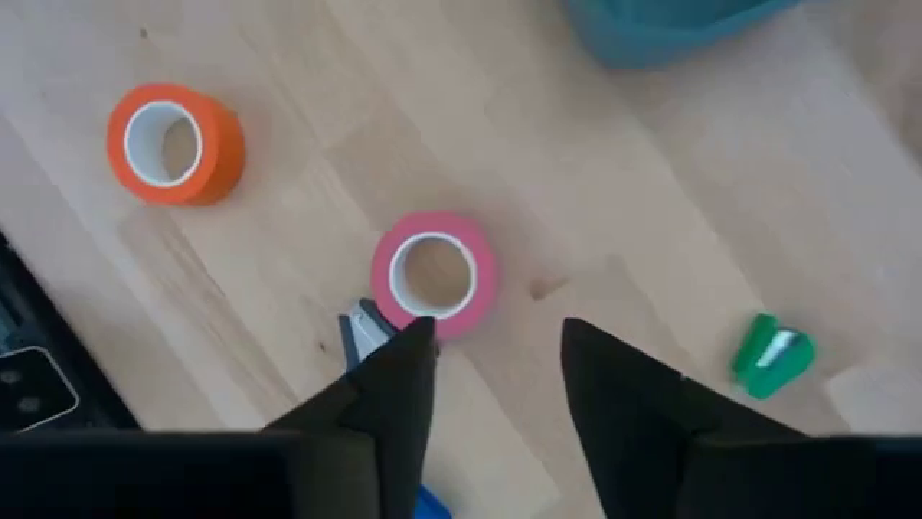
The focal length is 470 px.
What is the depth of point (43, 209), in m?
0.271
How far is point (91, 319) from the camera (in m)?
0.274
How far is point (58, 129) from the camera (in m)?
0.266
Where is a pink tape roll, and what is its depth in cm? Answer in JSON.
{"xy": [424, 225], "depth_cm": 22.6}
